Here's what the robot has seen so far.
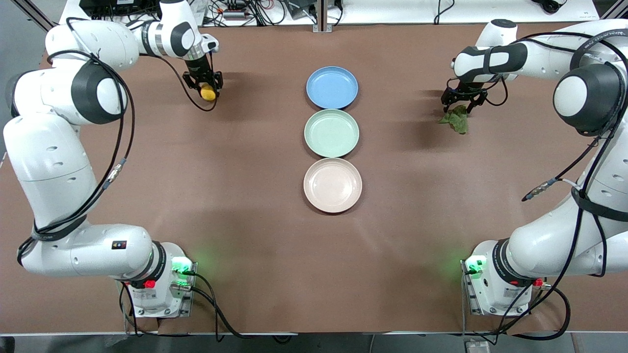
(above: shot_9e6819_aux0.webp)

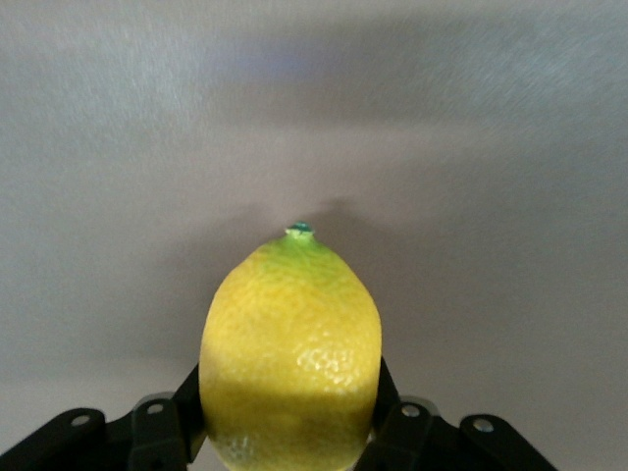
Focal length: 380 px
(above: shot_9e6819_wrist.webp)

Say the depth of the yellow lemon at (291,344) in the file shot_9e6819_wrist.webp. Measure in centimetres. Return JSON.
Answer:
{"result_cm": 10.4}
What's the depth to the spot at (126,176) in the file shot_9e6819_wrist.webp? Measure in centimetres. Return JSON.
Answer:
{"result_cm": 14.4}
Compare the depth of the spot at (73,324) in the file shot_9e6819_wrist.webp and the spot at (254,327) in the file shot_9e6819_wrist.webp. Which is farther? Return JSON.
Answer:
{"result": "spot at (73,324) in the file shot_9e6819_wrist.webp"}
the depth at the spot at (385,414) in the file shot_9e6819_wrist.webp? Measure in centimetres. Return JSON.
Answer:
{"result_cm": 12.1}
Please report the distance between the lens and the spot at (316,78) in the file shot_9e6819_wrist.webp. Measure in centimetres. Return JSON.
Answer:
{"result_cm": 13.3}
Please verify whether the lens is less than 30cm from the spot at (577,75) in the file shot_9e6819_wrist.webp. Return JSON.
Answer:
{"result": true}
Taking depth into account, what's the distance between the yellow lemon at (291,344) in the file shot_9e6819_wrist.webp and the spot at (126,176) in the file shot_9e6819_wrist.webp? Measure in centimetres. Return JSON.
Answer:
{"result_cm": 9.3}
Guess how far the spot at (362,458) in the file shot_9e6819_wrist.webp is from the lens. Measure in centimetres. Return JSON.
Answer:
{"result_cm": 9.0}
